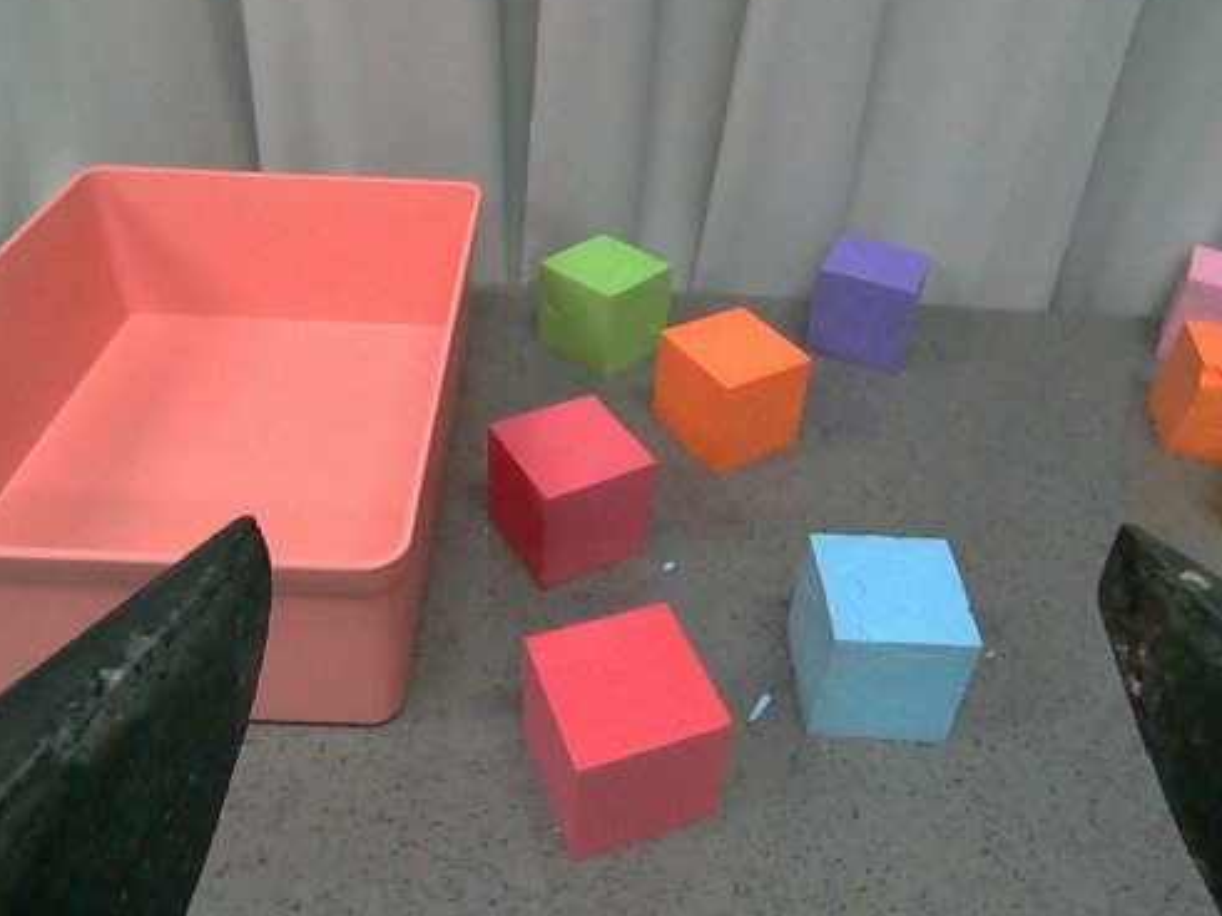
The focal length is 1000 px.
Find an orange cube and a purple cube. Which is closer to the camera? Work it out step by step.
Orange cube: at (727, 379), depth ≈ 53.6 cm
Purple cube: at (872, 280), depth ≈ 63.7 cm
Depths: 53.6 < 63.7
Closer: orange cube
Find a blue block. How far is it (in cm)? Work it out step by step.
Location: (882, 633)
Opposite edges: (880, 736), (889, 538)
Apparent span = √((889 − 880)² + (736 − 538)²) = 198 px
Physical span ≈ 8.3 cm
Depth = focal length × physical span / apparent span = 1000 × 8.3 / 198 = 41.9 cm
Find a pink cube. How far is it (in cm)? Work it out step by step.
Location: (568, 471)
Opposite edges: (542, 410), (603, 565)
Apparent span = √((603 − 542)² + (565 − 410)²) = 167 px
Physical span ≈ 8.2 cm
Depth = focal length × physical span / apparent span = 1000 × 8.2 / 167 = 49.1 cm
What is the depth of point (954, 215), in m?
0.702
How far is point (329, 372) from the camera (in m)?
0.624
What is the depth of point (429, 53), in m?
0.646
